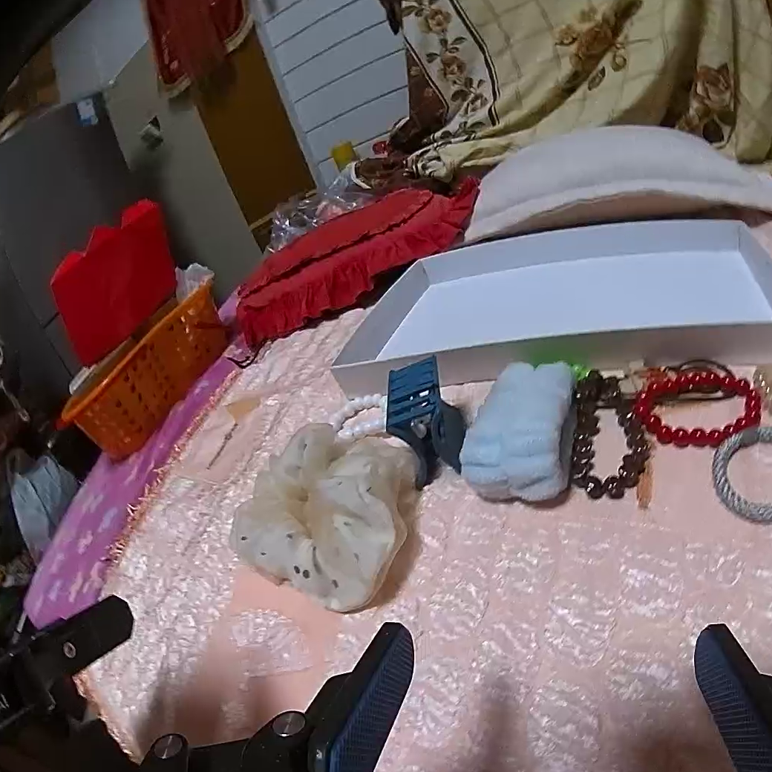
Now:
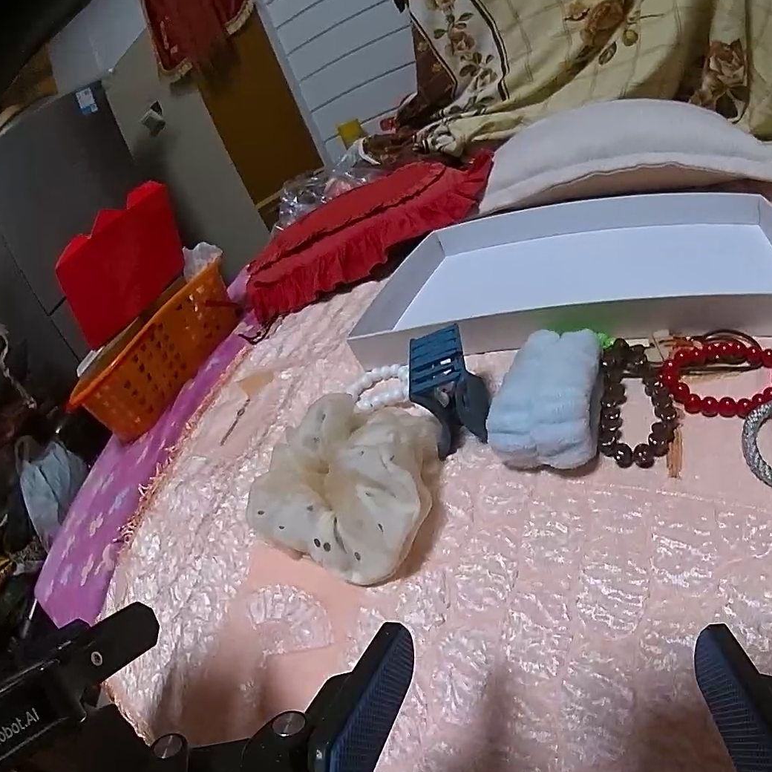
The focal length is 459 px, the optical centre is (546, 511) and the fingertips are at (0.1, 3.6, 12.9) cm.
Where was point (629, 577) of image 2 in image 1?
[596, 608]
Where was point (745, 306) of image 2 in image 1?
[721, 336]
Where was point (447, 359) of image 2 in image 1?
[424, 391]
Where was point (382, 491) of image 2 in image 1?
[359, 521]
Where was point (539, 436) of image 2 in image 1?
[510, 469]
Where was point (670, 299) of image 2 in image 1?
[646, 330]
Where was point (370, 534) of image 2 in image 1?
[347, 563]
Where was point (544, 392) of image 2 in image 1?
[517, 425]
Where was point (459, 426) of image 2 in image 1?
[435, 458]
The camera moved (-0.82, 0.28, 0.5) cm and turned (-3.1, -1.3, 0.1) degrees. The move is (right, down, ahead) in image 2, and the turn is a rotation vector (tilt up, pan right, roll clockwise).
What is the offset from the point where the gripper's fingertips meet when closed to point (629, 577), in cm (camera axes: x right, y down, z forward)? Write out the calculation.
Same point in image 1: (596, 608)
Lens distortion: small
With the camera's turn undone = (596, 608) rotated by (3.1, 1.3, -0.1) degrees = (606, 582)
Disparity in x = 606 − 629 = -23 px
Pixels from centre = 606 − 546 = 60 px
Depth = (focal length × move right − pixels from centre × move ahead) / disparity = (459 × (-0.82) − 60 × 0.5) / (-23) = (-376.38 − 30) / (-23) = -406.38 / (-23) = 17.7 cm
Right of the camera = (x − centre x) × depth / focal length = (629 − 546) × 17.7 / 459 = 3.2 cm
Down from the camera = (y − centre y) × depth / focal length = (577 − 511) × 17.7 / 459 = 2.5 cm
From the fingertips = (right, down, depth) − fingertips = (3.2, 2.5, 17.7) − (0.1, 3.6, 12.9) = (3.1, -1.1, 4.8) cm
Would closing now pinch that exact spot? no
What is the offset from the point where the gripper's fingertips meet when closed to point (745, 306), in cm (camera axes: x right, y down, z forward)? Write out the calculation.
Same point in image 1: (721, 336)
Lens distortion: too large to triangulate
Depth by eye ≈ 23.1 cm
Right of the camera ≈ 11.7 cm
Down from the camera ≈ -12.0 cm
From the fingertips = (right, down, depth) − fingertips = (11.7, -12.0, 23.1) − (0.1, 3.6, 12.9) = (11.6, -15.6, 10.2) cm
Would closing now pinch that exact spot? no
